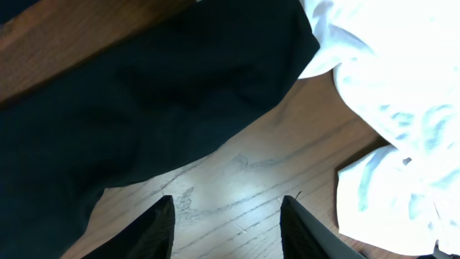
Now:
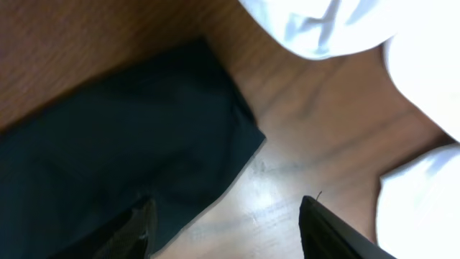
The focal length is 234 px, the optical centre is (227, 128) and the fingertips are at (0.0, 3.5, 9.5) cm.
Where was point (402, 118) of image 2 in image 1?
[350, 124]
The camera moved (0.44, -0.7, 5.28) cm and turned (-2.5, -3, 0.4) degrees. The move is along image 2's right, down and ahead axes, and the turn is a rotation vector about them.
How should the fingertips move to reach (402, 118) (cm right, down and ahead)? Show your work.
In image 1: (350, 124)
Lens distortion: small
Corrected for the turn = (350, 124) rotated by (2.5, 3, -0.4) degrees = (366, 113)
Disparity in x = 366 - 402 = -36 px
Pixels from centre = 366 - 227 = 139 px
Depth = (focal length · move right - pixels from centre · move ahead) / disparity = (234 · 0.44 - 139 · 5.28) / (-36) = (102.96 - 733.92) / (-36) = -630.96 / (-36) = 17.5 cm
Right of the camera = (x - centre x) · depth / focal length = (402 - 227) · 17.5 / 234 = 13.1 cm
Down from the camera = (y - centre y) · depth / focal length = (118 - 128) · 17.5 / 234 = -0.7 cm
From the fingertips = (right, down, depth) - fingertips = (13.1, -0.7, 17.5) - (0.0, 3.5, 9.5) = (13.1, -4.2, 8.0) cm
Between the fingers? no
